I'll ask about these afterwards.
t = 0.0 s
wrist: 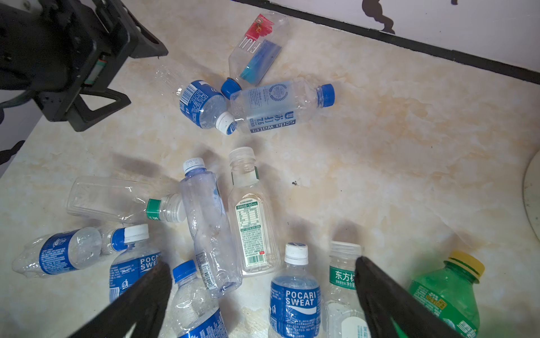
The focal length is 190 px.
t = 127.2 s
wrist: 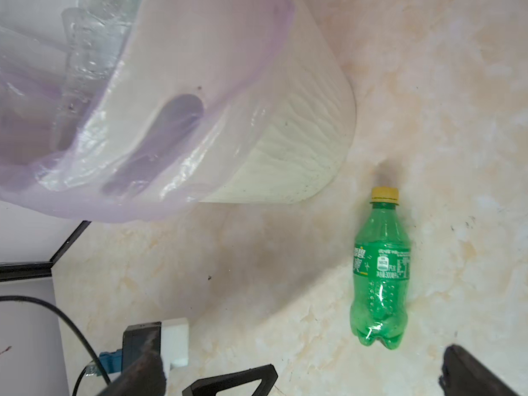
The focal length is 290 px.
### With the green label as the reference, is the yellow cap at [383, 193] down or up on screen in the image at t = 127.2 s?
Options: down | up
up

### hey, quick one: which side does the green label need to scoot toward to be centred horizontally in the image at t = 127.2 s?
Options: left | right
left

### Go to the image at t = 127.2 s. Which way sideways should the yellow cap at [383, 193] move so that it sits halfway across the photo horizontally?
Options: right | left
left

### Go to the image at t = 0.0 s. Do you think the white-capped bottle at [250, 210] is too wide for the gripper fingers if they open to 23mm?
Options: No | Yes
Yes

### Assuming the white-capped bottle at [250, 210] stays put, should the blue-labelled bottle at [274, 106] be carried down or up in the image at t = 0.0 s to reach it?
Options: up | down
down

